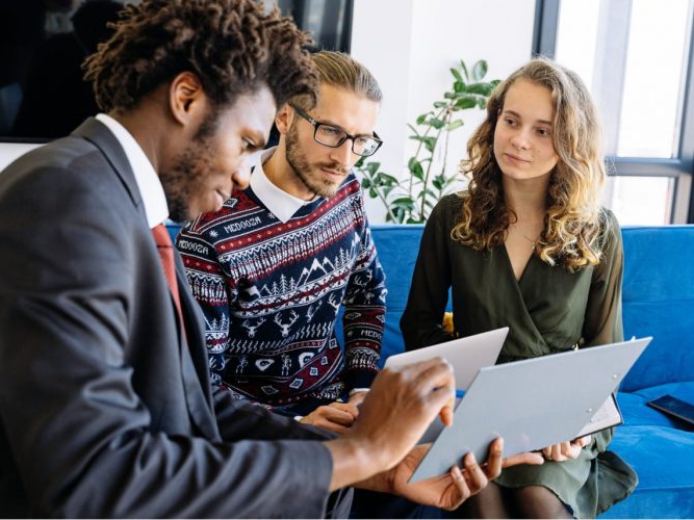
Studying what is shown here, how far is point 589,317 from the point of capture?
1.81 m

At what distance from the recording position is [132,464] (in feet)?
2.45

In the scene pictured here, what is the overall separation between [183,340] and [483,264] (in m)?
0.99

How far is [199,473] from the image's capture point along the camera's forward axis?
0.79 m

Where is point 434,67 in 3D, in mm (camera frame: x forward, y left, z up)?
(3899, -468, 1033)

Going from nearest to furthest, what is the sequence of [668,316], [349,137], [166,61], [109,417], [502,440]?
[109,417]
[166,61]
[502,440]
[349,137]
[668,316]

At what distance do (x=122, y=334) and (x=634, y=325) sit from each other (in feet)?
6.15

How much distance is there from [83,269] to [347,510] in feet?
2.37

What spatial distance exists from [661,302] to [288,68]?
1.70 m

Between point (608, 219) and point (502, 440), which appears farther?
point (608, 219)

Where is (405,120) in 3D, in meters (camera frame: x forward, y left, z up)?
(3.55, -0.28, 0.68)

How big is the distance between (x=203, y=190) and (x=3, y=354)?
0.37 metres

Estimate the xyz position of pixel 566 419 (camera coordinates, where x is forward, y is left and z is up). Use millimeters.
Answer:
(1240, -374, -272)

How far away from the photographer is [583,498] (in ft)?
5.26

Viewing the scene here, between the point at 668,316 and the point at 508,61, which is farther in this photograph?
the point at 508,61

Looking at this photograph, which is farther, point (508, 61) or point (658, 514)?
point (508, 61)

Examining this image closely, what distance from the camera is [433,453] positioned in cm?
106

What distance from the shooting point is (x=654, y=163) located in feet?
14.5

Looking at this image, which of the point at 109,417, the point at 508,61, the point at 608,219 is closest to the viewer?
the point at 109,417

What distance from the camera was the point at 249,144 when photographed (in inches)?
39.4

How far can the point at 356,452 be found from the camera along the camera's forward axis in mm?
899

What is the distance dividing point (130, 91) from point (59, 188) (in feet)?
0.76

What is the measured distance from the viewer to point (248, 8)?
99 cm
